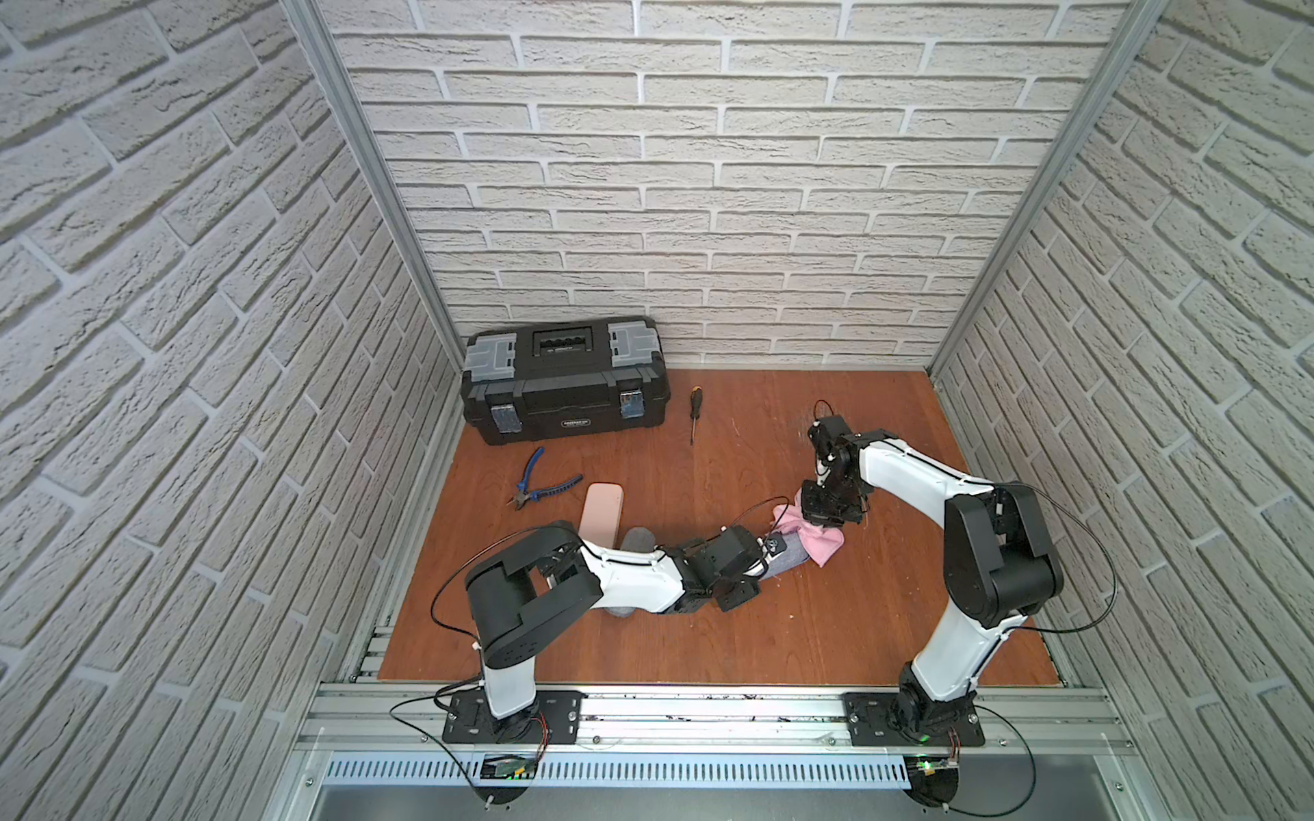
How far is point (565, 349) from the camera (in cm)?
101.7
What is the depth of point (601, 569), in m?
0.515
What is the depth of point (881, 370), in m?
1.229
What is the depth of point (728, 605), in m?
0.800
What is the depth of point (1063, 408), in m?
0.859
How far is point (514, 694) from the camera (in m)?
0.609
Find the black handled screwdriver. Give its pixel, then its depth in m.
(696, 395), 1.149 m
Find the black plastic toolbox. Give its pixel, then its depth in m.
(606, 375), 0.971 m
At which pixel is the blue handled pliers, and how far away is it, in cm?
(523, 496), 98.3 cm
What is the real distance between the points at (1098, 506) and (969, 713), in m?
0.385
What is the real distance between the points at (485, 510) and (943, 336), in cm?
110.9
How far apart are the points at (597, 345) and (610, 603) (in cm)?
59.8
